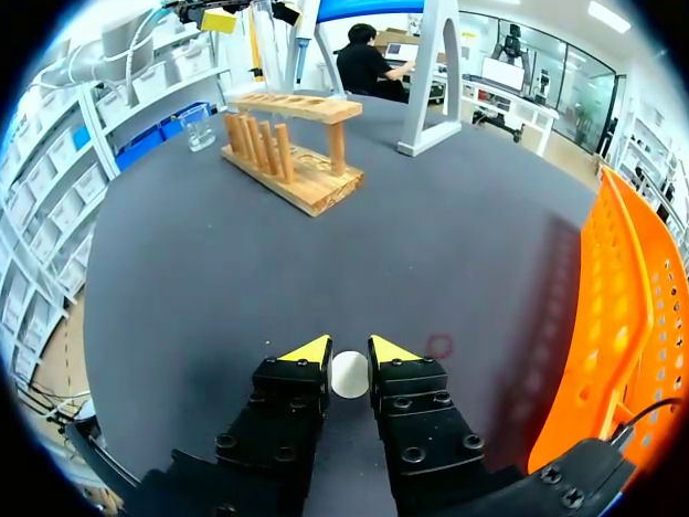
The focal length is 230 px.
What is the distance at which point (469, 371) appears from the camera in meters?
0.112

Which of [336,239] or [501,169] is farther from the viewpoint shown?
[501,169]

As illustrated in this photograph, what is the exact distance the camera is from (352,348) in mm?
130

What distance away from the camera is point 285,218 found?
0.205m

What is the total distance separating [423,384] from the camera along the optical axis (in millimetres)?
67

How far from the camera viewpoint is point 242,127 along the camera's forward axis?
0.716ft

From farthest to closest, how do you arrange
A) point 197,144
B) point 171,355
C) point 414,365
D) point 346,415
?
point 197,144 > point 171,355 > point 346,415 > point 414,365

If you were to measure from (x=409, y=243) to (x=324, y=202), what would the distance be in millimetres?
81

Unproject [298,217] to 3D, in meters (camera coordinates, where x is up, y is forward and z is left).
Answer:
(0.037, 0.205, 0.041)

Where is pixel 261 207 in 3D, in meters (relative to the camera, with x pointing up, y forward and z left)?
(0.051, 0.219, 0.083)

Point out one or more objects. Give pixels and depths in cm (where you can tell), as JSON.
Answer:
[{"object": "wooden rack", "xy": [286, 150], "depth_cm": 18.6}, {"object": "orange bin", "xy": [634, 328]}, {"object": "white stopper", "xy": [349, 375], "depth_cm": 9.0}, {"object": "glass beaker", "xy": [198, 127]}]

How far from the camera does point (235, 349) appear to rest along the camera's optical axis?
13.3cm

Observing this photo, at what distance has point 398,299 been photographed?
0.148 metres

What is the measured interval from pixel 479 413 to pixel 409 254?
0.402 feet

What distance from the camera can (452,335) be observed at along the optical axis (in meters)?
0.128

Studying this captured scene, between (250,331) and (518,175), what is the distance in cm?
35.3

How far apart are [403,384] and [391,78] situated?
1.798 metres

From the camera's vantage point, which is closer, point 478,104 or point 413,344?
point 413,344
